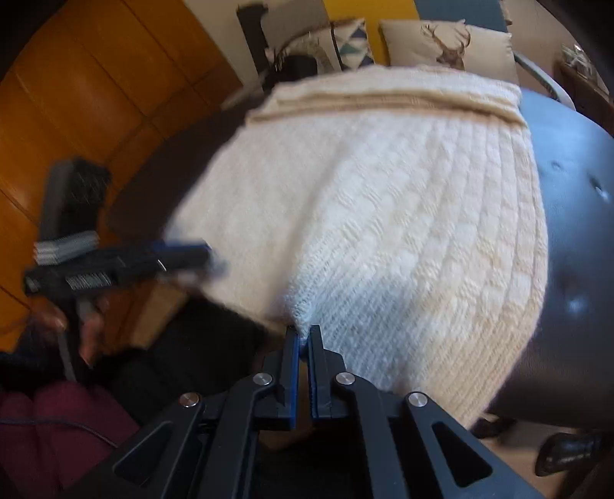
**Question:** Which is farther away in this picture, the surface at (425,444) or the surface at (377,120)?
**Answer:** Of the surface at (425,444) and the surface at (377,120), the more distant from the viewpoint is the surface at (377,120).

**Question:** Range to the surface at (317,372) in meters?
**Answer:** The surface at (317,372) appears at a camera distance of 0.080 m.

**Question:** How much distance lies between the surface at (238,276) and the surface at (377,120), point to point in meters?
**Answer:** The distance separating the surface at (238,276) and the surface at (377,120) is roughly 0.216 m.

